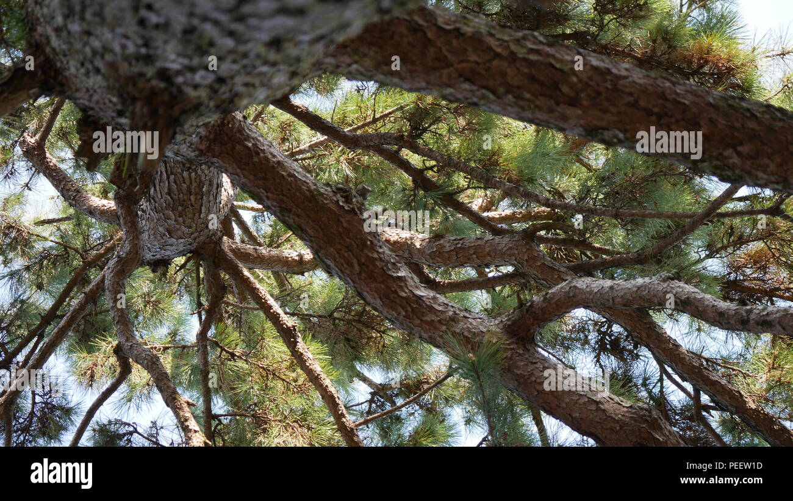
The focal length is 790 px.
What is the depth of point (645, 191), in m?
3.08
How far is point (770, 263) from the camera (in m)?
3.24
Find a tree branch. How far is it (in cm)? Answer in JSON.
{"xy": [292, 344], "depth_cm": 281.7}
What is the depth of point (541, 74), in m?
1.87
